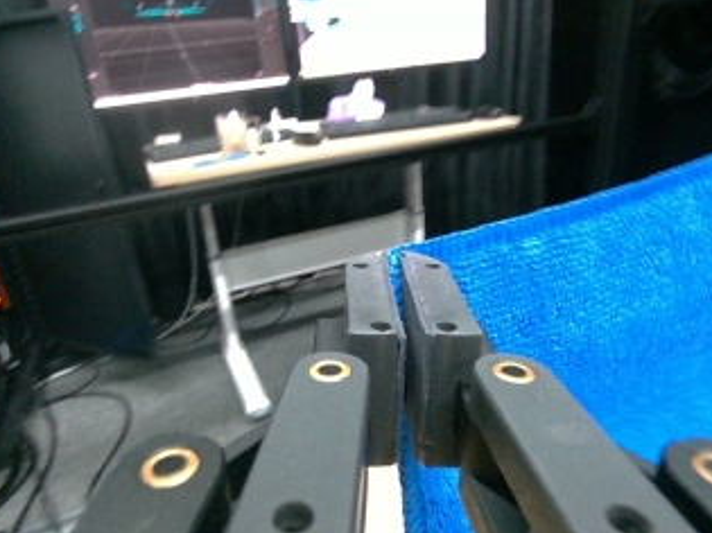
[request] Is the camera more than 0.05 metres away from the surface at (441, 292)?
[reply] Yep.
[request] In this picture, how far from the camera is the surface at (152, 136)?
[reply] 1.55 metres from the camera.
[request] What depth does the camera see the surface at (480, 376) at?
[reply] It's roughly 0.07 metres from the lens.
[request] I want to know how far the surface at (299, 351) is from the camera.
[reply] Maybe 1.73 metres.
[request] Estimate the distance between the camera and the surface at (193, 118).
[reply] Close to 1.52 metres.
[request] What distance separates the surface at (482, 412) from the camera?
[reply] Looks like 0.07 metres.
